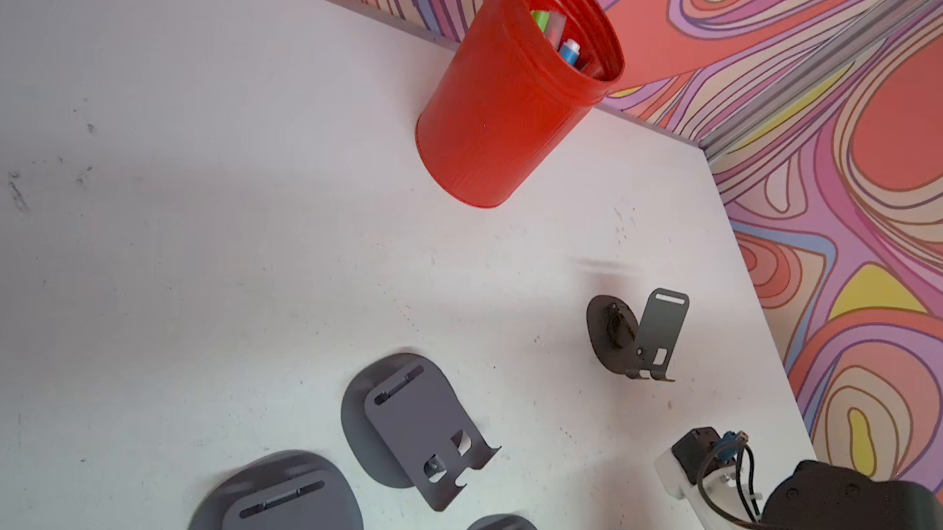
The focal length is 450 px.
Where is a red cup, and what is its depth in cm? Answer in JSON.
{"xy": [511, 97], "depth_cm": 32.2}
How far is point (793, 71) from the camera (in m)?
0.696
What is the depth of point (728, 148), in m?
0.804
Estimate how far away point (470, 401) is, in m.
0.343
